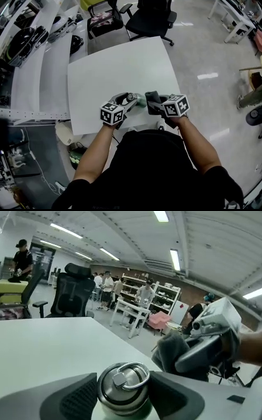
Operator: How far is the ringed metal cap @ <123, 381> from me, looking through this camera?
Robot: Approximately 72 millimeters.
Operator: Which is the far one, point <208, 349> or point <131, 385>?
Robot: Point <208, 349>.
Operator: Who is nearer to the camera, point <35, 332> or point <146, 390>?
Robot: Point <146, 390>.
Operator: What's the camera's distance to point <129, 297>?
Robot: Approximately 4852 millimeters.
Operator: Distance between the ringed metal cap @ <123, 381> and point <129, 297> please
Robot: Approximately 4879 millimeters.
